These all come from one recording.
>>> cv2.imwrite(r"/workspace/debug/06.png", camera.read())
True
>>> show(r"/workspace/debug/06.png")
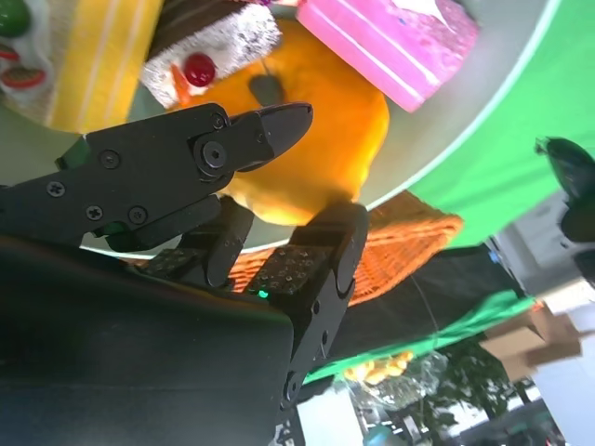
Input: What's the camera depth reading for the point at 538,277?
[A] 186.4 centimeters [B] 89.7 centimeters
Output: A
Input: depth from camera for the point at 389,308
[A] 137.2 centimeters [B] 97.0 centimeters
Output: B
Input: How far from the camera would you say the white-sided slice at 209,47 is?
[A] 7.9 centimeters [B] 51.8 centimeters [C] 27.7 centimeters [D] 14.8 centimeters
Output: D
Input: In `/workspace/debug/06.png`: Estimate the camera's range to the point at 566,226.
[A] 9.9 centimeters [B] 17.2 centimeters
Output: B
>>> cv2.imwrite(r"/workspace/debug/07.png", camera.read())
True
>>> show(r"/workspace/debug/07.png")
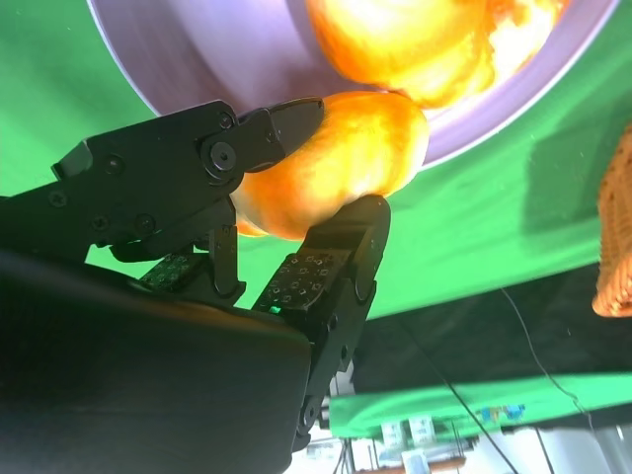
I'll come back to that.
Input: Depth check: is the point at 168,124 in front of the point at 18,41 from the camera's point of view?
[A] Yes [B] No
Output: A
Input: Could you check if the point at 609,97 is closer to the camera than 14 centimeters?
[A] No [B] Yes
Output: A
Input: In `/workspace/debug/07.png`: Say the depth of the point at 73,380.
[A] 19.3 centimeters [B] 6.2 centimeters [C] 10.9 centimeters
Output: B
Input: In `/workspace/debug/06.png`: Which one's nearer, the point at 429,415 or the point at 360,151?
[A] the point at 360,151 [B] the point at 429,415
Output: A
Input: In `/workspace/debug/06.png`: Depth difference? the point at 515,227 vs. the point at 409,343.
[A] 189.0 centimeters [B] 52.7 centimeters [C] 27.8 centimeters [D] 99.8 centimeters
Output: D
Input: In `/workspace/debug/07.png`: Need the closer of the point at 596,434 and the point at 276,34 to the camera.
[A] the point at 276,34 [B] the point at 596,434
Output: A
